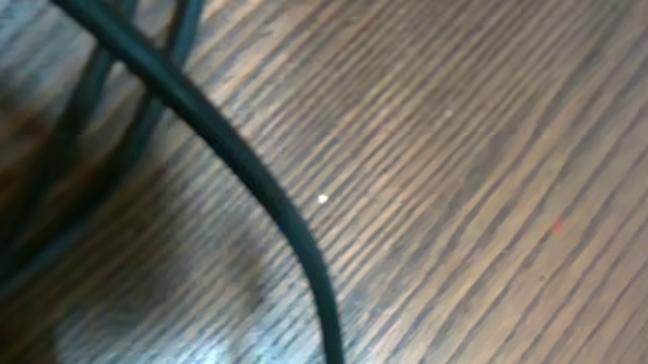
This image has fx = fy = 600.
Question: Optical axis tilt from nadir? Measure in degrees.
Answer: 33

